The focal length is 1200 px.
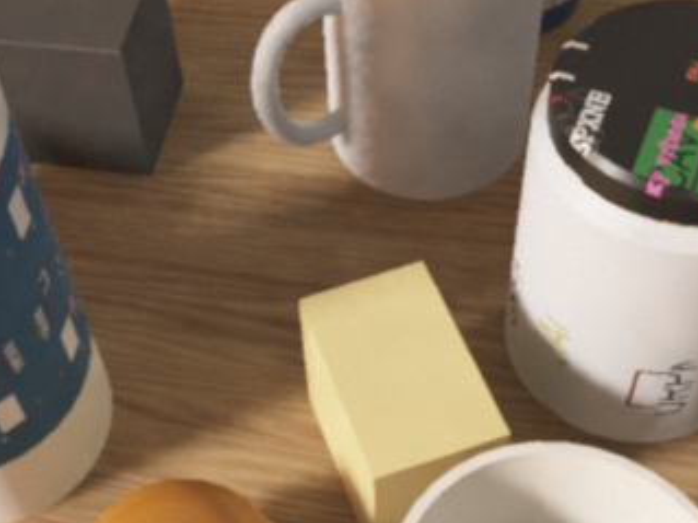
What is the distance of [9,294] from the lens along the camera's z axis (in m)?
0.338

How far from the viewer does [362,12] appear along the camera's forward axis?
42.7 centimetres

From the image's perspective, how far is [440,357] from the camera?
1.242ft

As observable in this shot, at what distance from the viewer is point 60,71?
463 mm

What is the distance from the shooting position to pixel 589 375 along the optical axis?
15.80 inches

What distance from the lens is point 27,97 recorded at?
48.0 cm

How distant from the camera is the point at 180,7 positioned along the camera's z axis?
57.3 cm

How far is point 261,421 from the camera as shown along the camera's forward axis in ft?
1.446

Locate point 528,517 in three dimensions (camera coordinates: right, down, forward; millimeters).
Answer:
(51, 74, 355)

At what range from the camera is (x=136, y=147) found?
495 millimetres
